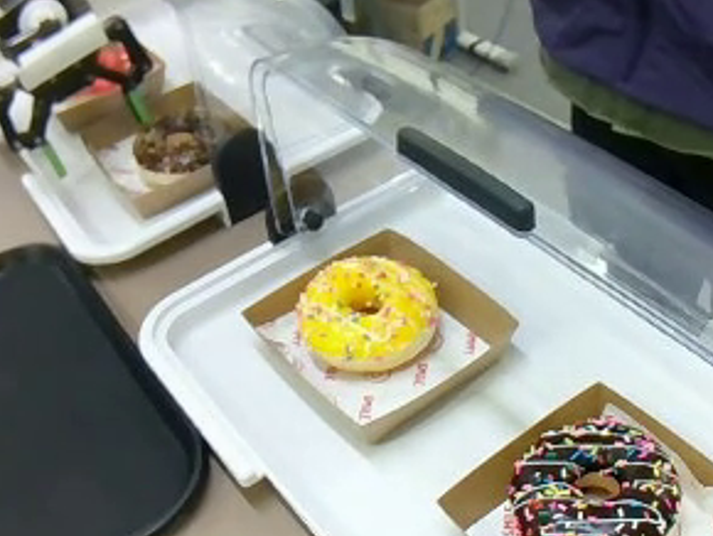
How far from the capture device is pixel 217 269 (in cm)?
70.2

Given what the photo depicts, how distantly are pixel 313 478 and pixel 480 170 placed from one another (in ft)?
0.732

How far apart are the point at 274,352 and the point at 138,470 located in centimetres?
12.3

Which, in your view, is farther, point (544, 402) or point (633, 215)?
point (544, 402)

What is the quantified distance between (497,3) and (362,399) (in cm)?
242.4

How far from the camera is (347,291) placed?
23.69 inches

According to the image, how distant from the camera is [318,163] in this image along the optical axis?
0.683 metres

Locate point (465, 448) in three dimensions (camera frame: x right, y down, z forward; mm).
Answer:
(65, 109, 529)

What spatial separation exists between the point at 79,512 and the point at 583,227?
1.183ft

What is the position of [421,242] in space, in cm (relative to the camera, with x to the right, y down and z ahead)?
(4.9, -2.0, 67.6)

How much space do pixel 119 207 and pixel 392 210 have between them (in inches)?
9.83

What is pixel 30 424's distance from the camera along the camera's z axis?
60.0cm

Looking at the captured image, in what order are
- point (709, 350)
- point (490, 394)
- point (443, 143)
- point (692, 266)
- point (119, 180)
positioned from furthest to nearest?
1. point (119, 180)
2. point (490, 394)
3. point (443, 143)
4. point (692, 266)
5. point (709, 350)

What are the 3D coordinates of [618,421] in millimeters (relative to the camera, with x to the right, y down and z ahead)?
(151, 89, 496)

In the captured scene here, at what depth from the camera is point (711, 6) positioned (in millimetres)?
589

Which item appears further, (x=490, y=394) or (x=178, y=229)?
(x=178, y=229)

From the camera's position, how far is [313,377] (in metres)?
0.579

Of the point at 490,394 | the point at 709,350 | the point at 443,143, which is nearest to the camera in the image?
the point at 709,350

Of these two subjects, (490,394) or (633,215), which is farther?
(490,394)

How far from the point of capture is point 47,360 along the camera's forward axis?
2.118 feet

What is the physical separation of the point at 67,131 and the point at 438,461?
22.37 inches

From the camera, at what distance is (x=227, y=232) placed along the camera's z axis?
73.6 centimetres

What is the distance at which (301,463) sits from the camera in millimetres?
536
